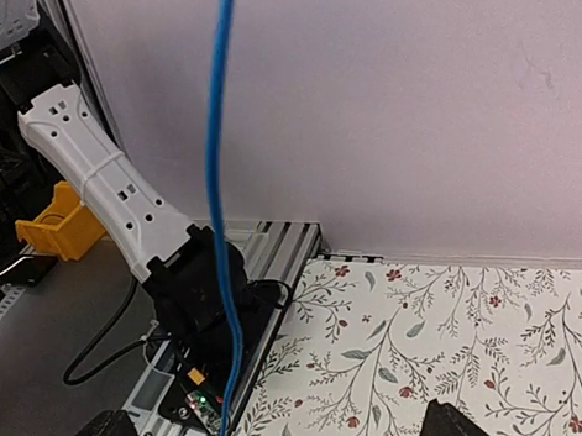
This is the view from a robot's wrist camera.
Query: The spot at pixel x=54, y=111 and the spot at pixel x=403, y=305: how much farther off is the second one in cm?
Result: 12.1 centimeters
Query: Is the spot at pixel x=378, y=8 further back in the scene than the spot at pixel x=14, y=8?
Result: yes
Query: Between the spot at pixel x=148, y=398 and the spot at pixel x=456, y=188, how much farther out is the latter in cm?
Result: 7.6 centimeters
Query: In this photo, does the spot at pixel x=199, y=150 lie less than 36 centimeters from the point the shot was taken from?
Result: no
Query: how far the spot at pixel x=403, y=305 from the spot at pixel x=199, y=150
[cm]
Result: 34.5 centimeters
Query: Give the 3D distance separating the spot at pixel x=14, y=8 and the spot at pixel x=378, y=8. [cm]
Result: 33.9 centimeters
Query: How far is it from the spot at pixel x=148, y=398 over to the spot at pixel x=456, y=188 in cm?
Result: 42.6 centimeters
